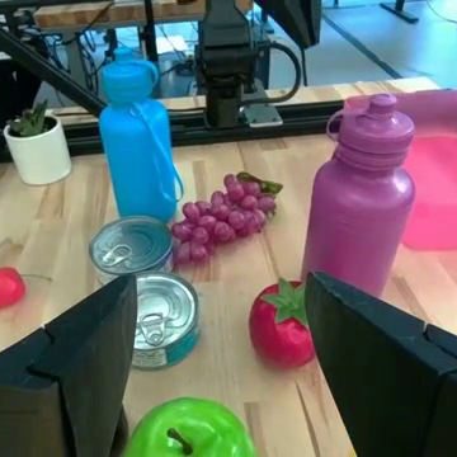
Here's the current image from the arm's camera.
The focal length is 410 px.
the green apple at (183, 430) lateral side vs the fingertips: left
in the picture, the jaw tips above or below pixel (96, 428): above
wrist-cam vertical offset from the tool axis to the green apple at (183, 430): down 14 cm
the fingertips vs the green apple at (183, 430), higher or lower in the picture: higher
